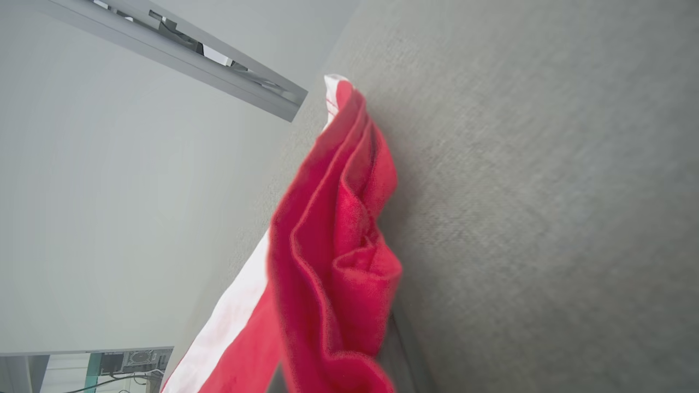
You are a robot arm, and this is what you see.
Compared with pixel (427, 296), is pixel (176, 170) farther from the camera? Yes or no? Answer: yes
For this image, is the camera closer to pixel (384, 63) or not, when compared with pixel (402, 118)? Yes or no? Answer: no
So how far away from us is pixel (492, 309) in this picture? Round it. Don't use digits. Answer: three inches
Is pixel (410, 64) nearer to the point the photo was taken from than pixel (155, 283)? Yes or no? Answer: yes
